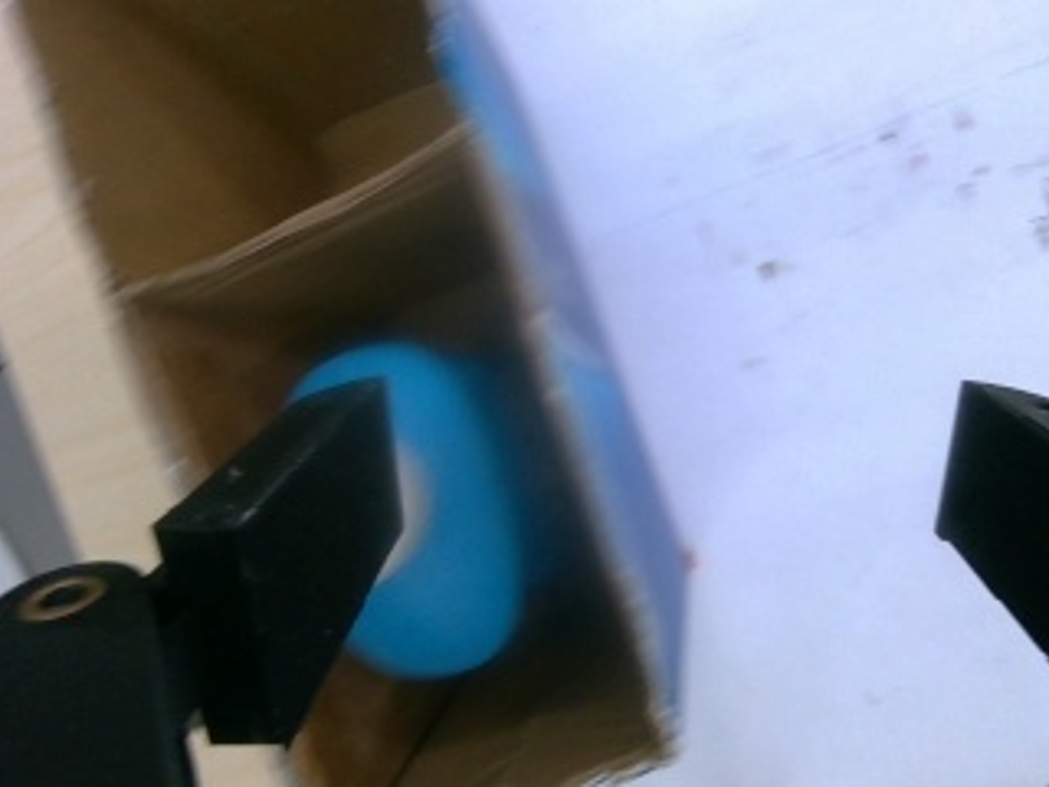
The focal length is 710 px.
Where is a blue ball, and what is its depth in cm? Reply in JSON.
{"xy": [437, 506], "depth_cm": 17.0}
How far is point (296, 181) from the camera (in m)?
0.292
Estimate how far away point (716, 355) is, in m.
0.318
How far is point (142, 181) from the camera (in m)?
0.193
